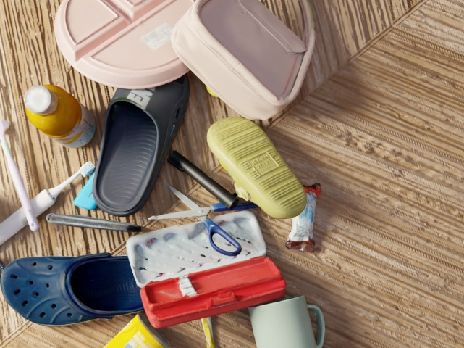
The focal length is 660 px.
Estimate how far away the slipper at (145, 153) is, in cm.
97.5
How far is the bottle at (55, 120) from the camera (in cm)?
94.1
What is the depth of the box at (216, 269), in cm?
94.7
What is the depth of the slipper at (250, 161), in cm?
96.5
